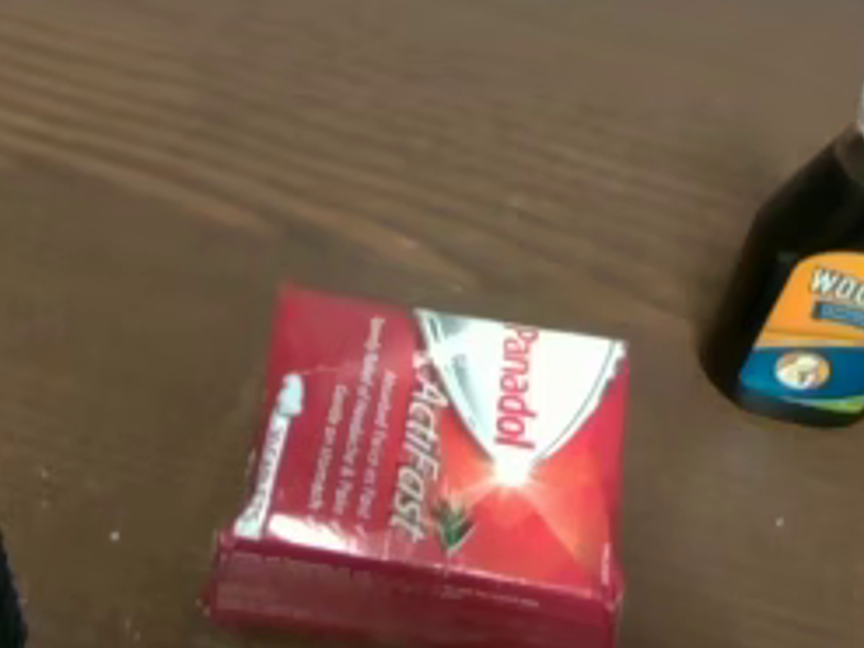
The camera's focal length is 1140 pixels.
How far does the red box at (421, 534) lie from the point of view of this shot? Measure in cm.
about 23.1 centimeters
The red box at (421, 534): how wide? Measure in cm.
about 7.6 centimeters
